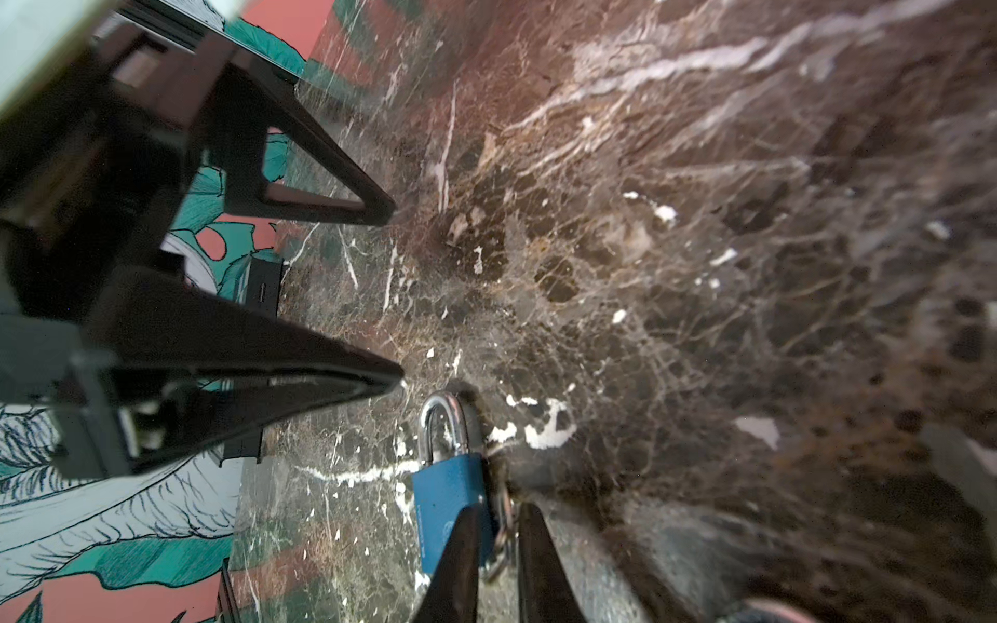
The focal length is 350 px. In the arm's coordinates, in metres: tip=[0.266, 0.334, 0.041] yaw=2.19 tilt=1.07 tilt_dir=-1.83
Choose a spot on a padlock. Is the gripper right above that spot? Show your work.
Padlock: at (448, 483)
Going straight down, the gripper lands at: (550, 508)
Gap right in the picture ≈ -0.035 m
Gap up in the picture ≈ 0.004 m
Picture right, in the arm's axes = (cos(yaw), sin(yaw)) = (cos(2.19), sin(2.19)) = (-0.580, 0.814)
Picture up, in the arm's axes = (-sin(yaw), cos(yaw)) = (-0.814, -0.580)
Move = gap right × picture right + gap up × picture up = -0.035 × (-0.580, 0.814) + 0.004 × (-0.814, -0.580) = (0.017, -0.031) m
Goal = tip + move = (0.266, 0.334) + (0.017, -0.031) = (0.283, 0.303) m
Length of the move = √(0.017² + (-0.031)²) = 0.035 m
Lined up (within 0.02 m)? 0.035 ≥ 0.02, so no
